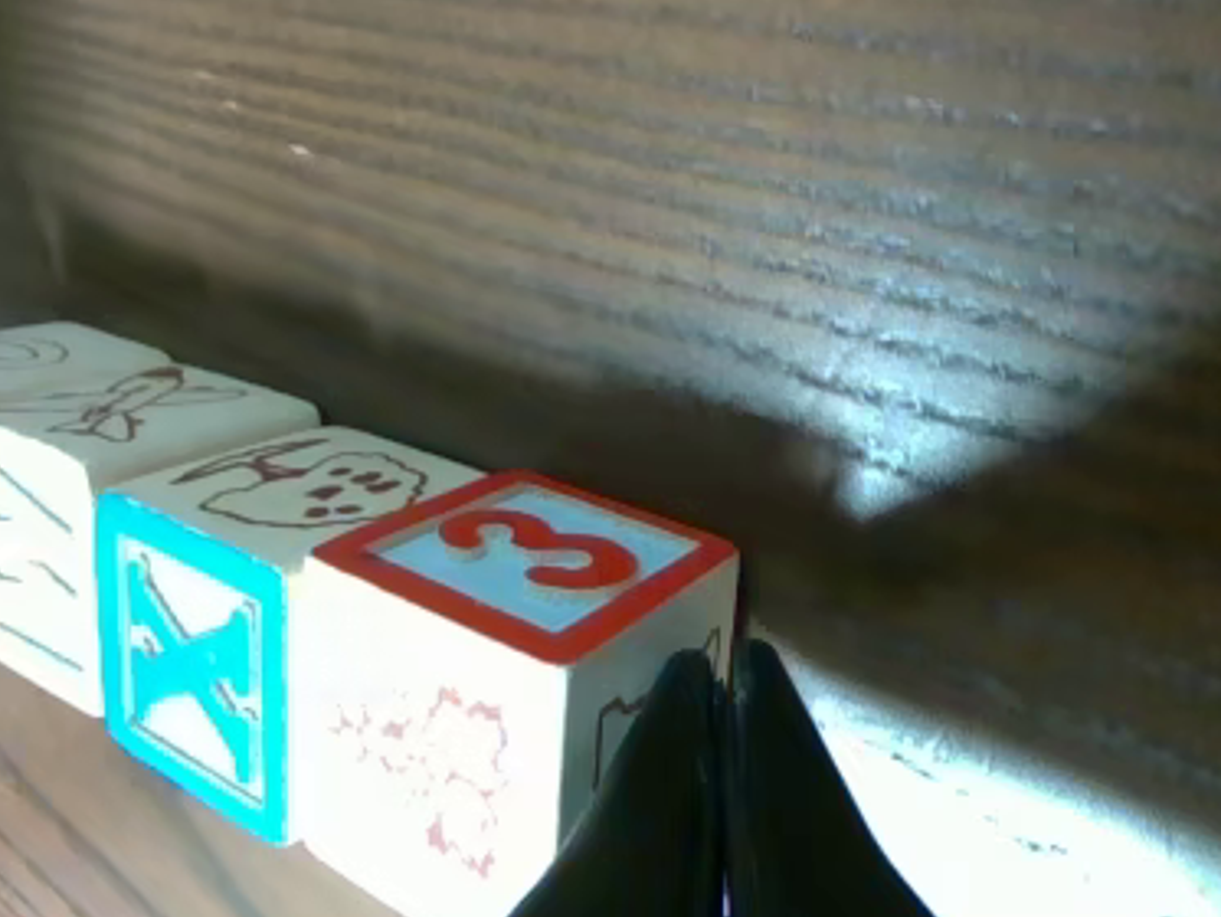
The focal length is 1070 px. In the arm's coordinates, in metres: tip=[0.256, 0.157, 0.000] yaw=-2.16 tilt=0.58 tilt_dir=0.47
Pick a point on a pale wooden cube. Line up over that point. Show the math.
Pale wooden cube: at (499, 610)
Spot straight below the gripper: (694, 735)
Offset right in the picture ≈ -0.012 m
Offset up in the picture ≈ 0.014 m
Picture right, in the arm's axes = (cos(yaw), sin(yaw)) = (cos(-2.16), sin(-2.16)) = (-0.556, -0.831)
Picture up, in the arm's axes = (-sin(yaw), cos(yaw)) = (0.831, -0.556)
Move = offset right × picture right + offset up × picture up = -0.012 × (-0.556, -0.831) + 0.014 × (0.831, -0.556) = (0.018, 0.002) m
Goal = tip + move = (0.256, 0.157) + (0.018, 0.002) = (0.274, 0.159) m
Length of the move = √(0.018² + 0.002²) = 0.018 m
Lined up already (within 0.02 m)? 0.018 < 0.02, so yes
